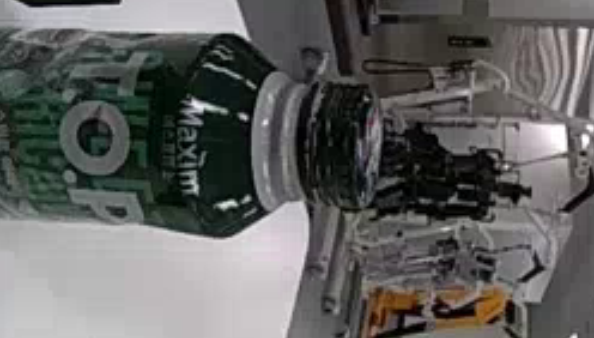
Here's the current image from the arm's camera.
In the real scene, point (199, 109) and point (39, 118) are separated by 49 mm, point to point.
In the real scene, point (168, 145) and point (5, 89) are separated by 56 mm, point to point.
In the real scene, point (204, 140) and point (190, 113) are separated by 8 mm, point to point.
The picture puts point (5, 89) at a depth of 165 mm.
From the lens, point (168, 145) is about 146 mm away.
In camera coordinates, point (39, 118) has a depth of 159 mm.
